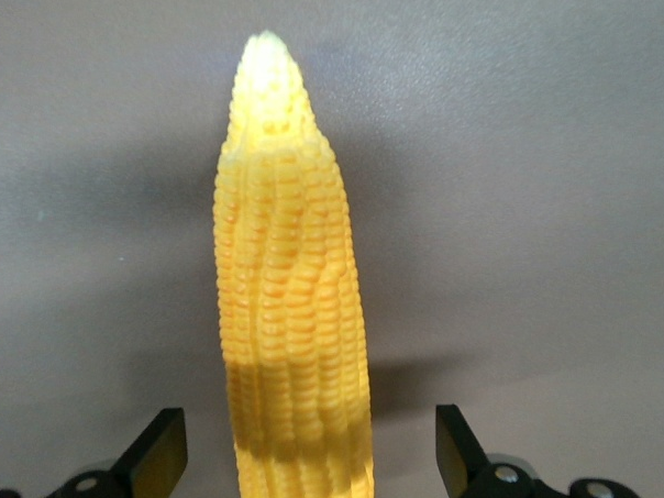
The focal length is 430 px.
(1) If I'm looking through this camera, how far away is the point at (108, 108) (cm)? Answer in JSON.
Solution: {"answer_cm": 14.4}
(2) If I'm looking through this camera, how far away is the point at (97, 117) (cm)? Answer in JSON.
Solution: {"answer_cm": 14.5}
(3) If I'm looking through this camera, how far away is the point at (142, 163) (cm)? Answer in JSON.
Solution: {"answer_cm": 14.9}
